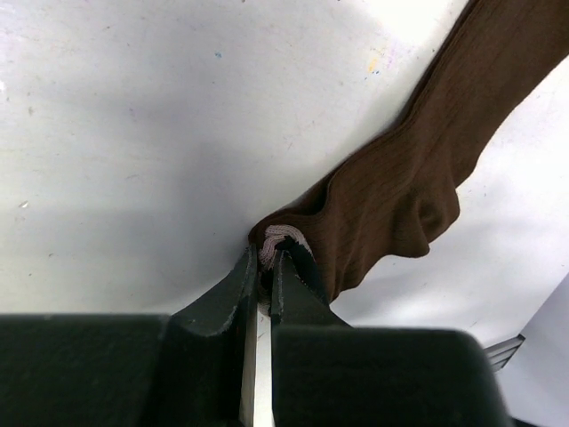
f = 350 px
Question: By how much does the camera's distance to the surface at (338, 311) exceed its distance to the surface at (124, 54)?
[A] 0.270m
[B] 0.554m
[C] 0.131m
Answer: [C]

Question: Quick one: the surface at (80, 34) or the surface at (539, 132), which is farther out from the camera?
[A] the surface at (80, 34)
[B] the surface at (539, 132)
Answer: [B]

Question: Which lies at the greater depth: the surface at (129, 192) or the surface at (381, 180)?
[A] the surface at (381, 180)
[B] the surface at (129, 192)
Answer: [A]

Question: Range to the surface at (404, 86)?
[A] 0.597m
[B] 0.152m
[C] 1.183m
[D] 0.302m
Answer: [B]

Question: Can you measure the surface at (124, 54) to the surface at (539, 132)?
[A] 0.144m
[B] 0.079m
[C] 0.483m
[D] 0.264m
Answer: [D]

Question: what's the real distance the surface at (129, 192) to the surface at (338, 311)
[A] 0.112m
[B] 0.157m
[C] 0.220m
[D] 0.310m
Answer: [B]

